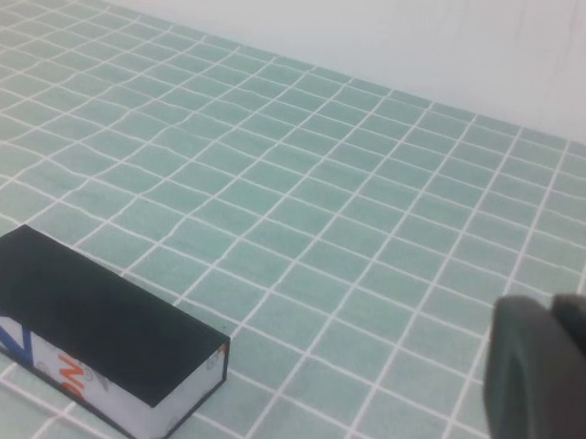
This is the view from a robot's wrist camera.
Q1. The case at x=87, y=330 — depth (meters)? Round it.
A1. About 0.42 meters from the camera.

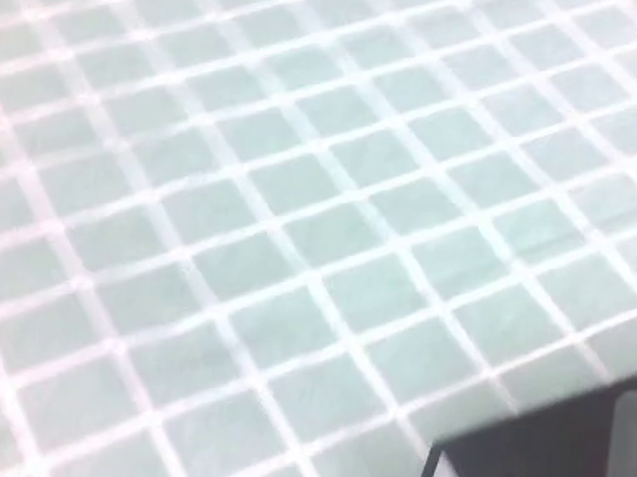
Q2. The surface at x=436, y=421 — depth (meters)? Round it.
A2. About 0.41 meters from the camera.

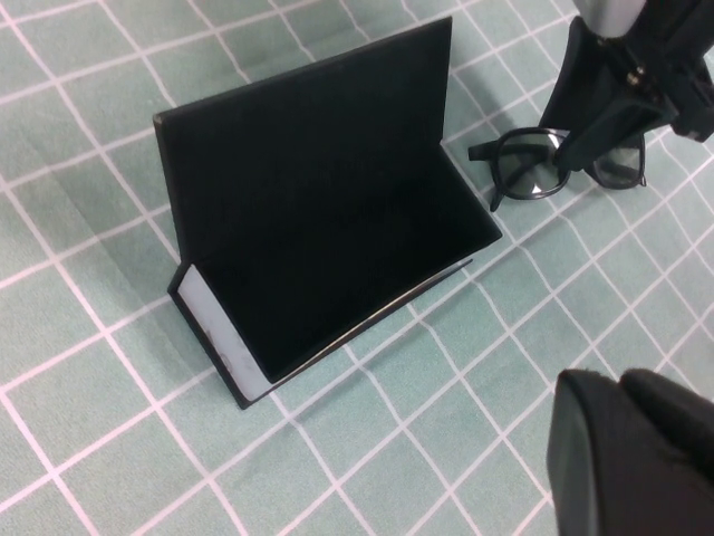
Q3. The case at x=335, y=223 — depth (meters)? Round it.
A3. About 0.32 meters from the camera.

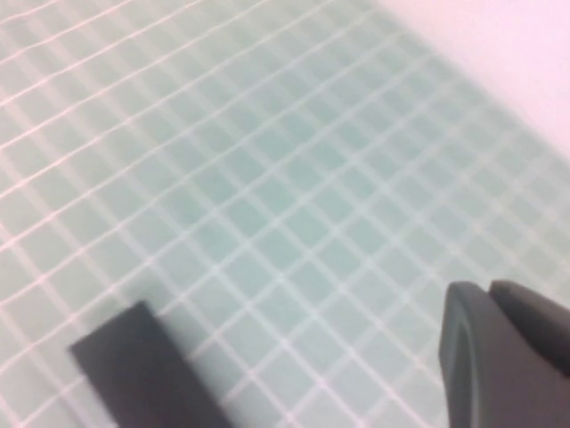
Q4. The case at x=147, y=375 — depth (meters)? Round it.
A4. About 0.43 meters from the camera.

